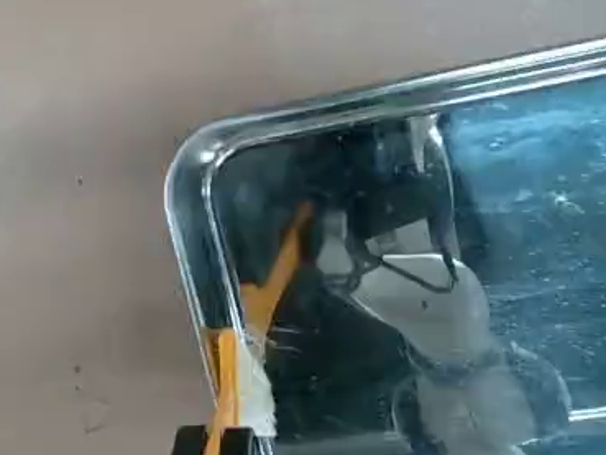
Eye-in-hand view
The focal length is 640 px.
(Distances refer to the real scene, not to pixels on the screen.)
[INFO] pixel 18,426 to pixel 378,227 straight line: 18.2 centimeters
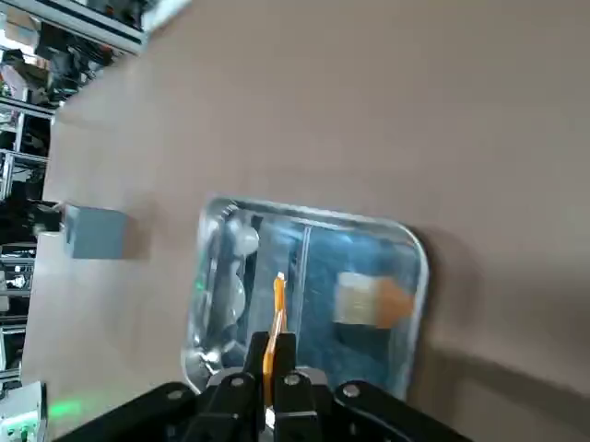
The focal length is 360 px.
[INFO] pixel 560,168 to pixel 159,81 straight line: 61.5 centimeters
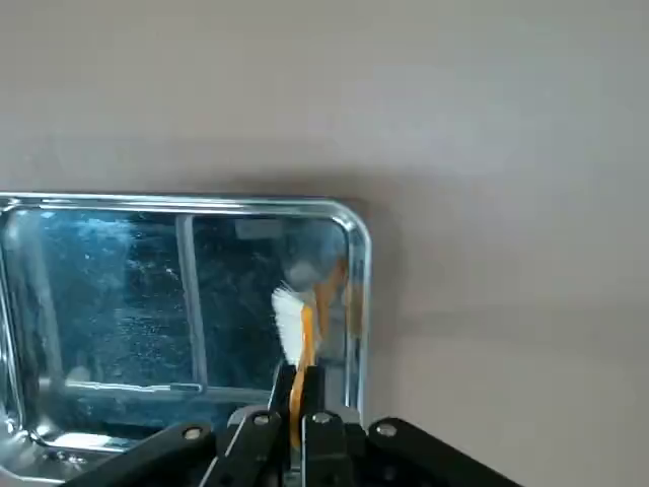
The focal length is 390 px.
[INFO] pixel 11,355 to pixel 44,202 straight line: 11.7 centimeters
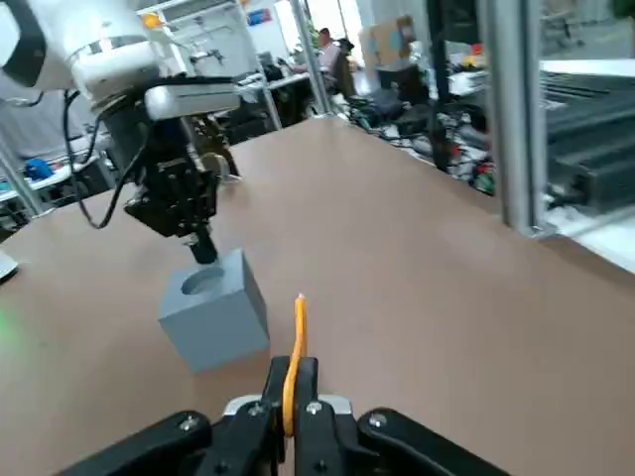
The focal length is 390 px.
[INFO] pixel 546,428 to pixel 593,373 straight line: 6.3 centimeters
